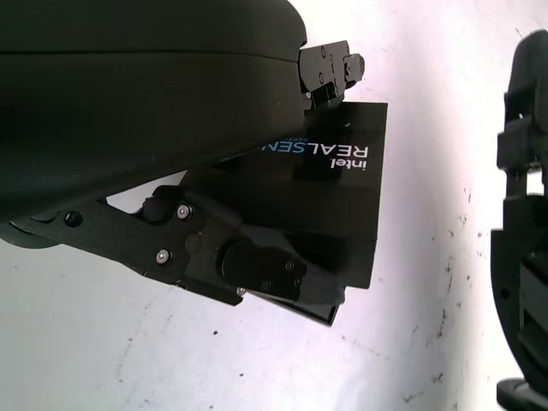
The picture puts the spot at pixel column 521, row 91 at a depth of 7.2 inches.
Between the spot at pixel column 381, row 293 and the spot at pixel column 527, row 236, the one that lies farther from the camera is the spot at pixel column 381, row 293.
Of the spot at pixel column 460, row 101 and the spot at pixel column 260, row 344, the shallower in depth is the spot at pixel column 260, row 344.
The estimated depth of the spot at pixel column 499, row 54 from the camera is 13.7 inches.
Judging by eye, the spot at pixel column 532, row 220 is 6.9 inches from the camera.
